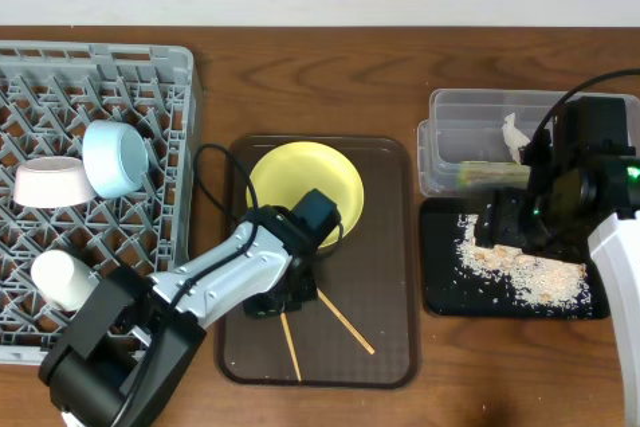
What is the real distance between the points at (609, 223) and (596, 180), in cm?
4.0
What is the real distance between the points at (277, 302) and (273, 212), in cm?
17.7
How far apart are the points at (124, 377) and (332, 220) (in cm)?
35.1
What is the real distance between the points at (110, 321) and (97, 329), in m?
0.013
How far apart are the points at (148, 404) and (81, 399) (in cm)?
5.7
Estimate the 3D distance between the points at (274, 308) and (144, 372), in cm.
35.8
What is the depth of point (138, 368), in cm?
46.6
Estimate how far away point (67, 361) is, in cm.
48.4
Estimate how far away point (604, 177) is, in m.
0.486
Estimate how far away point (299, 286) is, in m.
0.814
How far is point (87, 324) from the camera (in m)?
0.479
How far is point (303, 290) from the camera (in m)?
0.811
